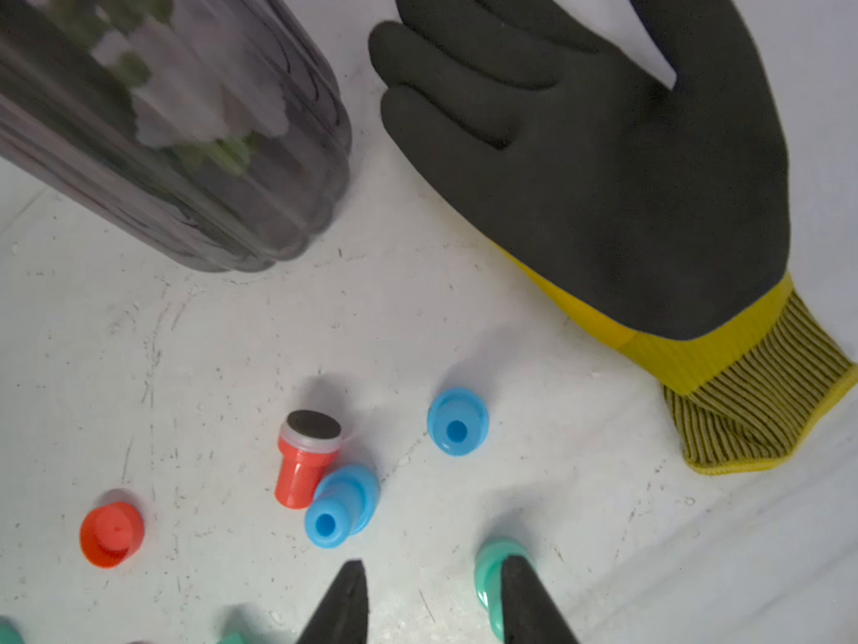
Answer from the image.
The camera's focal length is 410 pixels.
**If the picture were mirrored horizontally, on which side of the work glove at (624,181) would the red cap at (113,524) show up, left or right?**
right

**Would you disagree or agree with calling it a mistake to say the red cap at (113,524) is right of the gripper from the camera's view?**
agree

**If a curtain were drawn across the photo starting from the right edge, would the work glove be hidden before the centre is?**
yes

